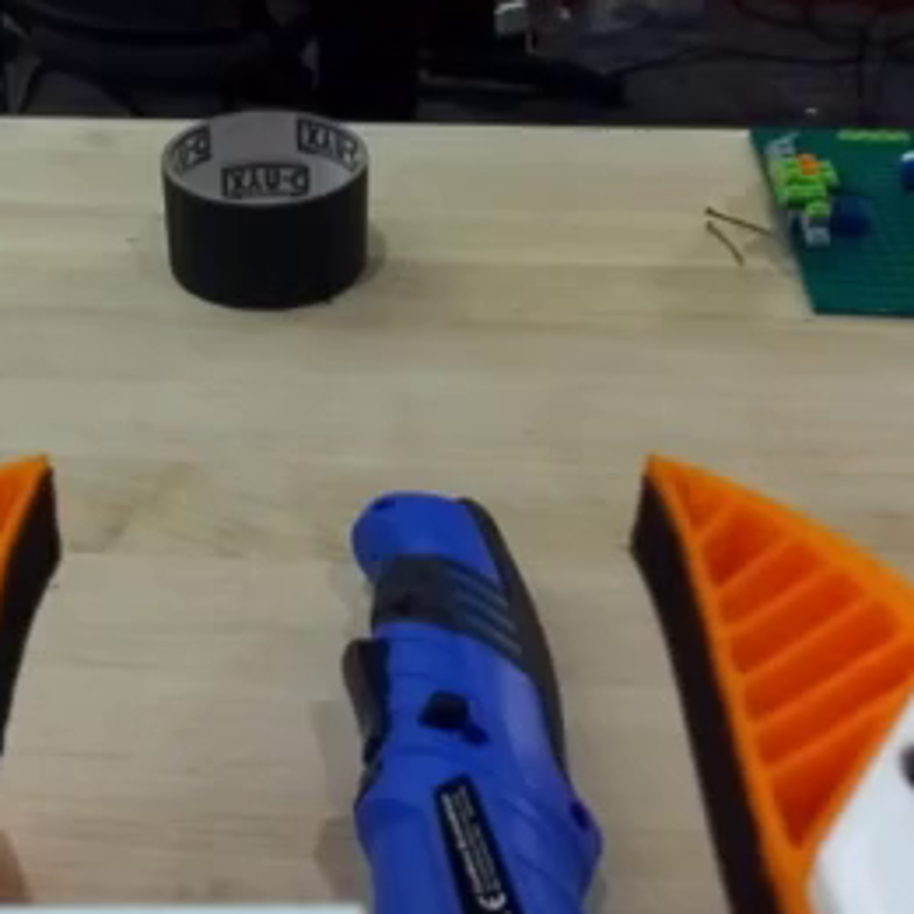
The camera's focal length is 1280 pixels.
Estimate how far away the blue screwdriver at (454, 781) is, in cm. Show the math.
True size ≈ 5.0 cm
Endpoints: (359, 788), (569, 774)
Size in the image = √((569 − 359)² + (788 − 774)²) = 210 px
Distance from the camera = focal length × true size ÷ size in the image = 1280 × 5.0 ÷ 210 = 30.5 cm
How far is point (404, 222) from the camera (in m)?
0.576
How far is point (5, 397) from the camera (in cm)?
47.5
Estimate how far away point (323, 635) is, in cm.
38.3
